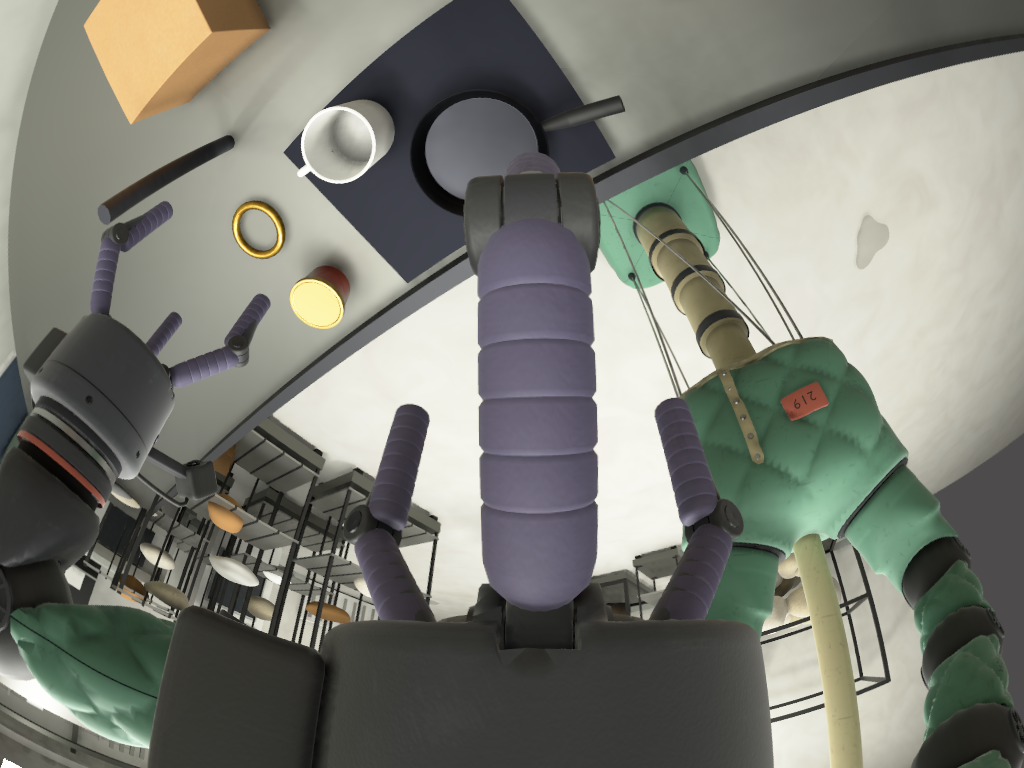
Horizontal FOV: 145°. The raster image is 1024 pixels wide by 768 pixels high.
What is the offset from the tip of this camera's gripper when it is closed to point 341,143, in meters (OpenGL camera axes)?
(-0.247, 0.325, -0.330)

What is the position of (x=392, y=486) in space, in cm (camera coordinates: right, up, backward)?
(-3.9, -3.3, -12.5)

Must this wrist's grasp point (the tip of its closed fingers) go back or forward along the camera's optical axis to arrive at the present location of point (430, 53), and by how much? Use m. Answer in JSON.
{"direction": "forward", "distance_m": 0.251}

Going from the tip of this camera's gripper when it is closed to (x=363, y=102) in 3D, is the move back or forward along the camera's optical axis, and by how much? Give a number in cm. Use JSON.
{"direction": "forward", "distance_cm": 27.0}

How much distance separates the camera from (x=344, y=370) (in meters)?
2.083

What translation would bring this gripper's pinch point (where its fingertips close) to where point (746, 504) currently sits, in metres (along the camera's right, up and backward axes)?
(0.305, -0.172, -0.331)

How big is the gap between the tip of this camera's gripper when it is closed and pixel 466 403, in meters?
2.123

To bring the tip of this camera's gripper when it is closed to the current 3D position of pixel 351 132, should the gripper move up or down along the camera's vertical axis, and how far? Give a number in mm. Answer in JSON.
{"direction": "up", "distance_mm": 335}

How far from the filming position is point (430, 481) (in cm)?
286.0

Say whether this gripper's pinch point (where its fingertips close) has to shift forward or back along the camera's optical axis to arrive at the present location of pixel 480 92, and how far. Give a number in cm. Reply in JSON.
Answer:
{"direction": "forward", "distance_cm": 26.9}

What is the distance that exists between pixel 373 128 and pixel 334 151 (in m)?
0.115

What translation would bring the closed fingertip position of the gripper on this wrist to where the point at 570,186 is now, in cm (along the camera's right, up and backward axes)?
(-0.2, 1.3, 8.8)

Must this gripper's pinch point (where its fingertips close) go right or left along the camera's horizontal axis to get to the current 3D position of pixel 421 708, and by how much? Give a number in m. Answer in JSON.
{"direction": "left", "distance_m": 0.019}

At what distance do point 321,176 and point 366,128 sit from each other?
0.101 m

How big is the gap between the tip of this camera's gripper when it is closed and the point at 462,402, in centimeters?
212.1

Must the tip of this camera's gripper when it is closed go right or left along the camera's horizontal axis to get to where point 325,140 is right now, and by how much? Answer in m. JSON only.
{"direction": "left", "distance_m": 0.260}

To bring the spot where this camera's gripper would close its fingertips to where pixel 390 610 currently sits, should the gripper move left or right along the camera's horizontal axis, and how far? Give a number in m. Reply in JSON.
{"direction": "left", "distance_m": 0.040}

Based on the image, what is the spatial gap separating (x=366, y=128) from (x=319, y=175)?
102 millimetres

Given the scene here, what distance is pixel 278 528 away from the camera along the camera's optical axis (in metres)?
3.369

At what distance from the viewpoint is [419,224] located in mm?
563
